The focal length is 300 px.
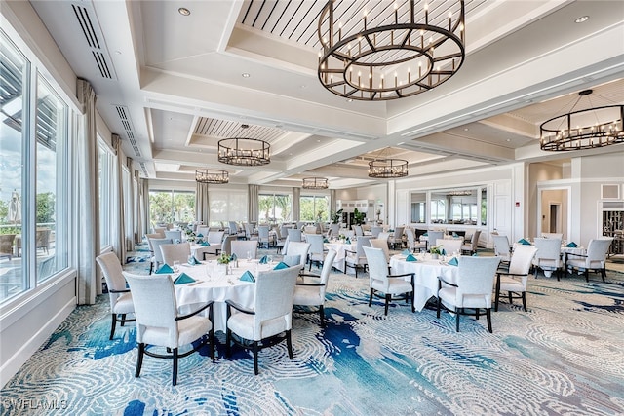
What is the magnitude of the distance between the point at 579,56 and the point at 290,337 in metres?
4.97

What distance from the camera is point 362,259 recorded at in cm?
675

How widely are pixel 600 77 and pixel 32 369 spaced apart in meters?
7.39

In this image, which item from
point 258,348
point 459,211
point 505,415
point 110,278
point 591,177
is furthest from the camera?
point 459,211

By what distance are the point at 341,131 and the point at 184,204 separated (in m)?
13.2

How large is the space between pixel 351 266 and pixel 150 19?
596 centimetres

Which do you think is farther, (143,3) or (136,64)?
(136,64)

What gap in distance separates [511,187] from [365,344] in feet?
32.1

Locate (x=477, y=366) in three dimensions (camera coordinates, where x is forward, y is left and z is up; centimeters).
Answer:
(296, -162, -156)

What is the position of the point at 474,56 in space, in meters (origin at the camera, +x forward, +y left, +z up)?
(4.41, -2.37, 2.21)

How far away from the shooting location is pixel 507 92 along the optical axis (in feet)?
15.1

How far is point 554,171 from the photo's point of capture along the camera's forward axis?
1162 cm

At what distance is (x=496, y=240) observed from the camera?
25.7ft

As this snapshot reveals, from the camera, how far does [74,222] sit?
4.59m

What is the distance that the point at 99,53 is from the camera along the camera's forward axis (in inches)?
141

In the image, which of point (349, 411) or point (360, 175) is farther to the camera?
point (360, 175)

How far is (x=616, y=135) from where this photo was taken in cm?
560

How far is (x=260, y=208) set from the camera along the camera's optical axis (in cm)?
1916

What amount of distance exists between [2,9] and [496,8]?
4877 mm

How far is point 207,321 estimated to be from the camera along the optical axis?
2.95 m

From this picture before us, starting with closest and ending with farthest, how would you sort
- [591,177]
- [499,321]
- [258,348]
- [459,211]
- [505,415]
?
[505,415]
[258,348]
[499,321]
[591,177]
[459,211]

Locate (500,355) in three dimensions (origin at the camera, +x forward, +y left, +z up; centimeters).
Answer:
(319, -200, -156)

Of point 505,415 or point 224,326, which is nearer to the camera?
point 505,415
